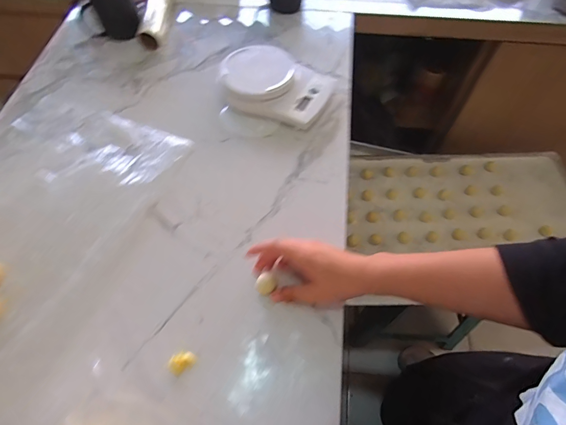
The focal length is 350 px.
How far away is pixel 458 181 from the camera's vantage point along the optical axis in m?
0.91

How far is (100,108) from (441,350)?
113.3cm

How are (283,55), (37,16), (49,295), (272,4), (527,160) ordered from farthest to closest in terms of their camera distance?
(527,160)
(37,16)
(272,4)
(283,55)
(49,295)

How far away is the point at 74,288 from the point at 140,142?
25.0cm

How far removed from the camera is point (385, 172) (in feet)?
3.05

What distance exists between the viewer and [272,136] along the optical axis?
57.5 cm

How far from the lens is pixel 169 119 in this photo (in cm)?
60.2

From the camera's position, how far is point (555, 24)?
27.71 inches

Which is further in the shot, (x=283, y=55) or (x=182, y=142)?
(x=283, y=55)

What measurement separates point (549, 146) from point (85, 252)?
45.78 inches

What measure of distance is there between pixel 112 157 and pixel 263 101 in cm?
25.4

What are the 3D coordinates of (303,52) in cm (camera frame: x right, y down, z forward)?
(4.1, -31.3, 69.4)

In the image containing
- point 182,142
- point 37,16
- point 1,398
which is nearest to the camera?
point 1,398

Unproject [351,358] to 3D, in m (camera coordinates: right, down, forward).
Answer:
(0.221, 0.469, 1.137)

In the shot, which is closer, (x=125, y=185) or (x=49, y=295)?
(x=49, y=295)

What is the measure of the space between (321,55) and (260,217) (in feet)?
1.24

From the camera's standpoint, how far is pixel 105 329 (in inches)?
16.40

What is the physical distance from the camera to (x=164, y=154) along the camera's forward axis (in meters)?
0.55

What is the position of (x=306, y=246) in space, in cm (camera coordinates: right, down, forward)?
(2.8, 4.1, 41.7)

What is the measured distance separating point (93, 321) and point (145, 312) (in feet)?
0.19

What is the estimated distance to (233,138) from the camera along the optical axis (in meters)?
0.58

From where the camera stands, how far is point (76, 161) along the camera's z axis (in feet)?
1.80
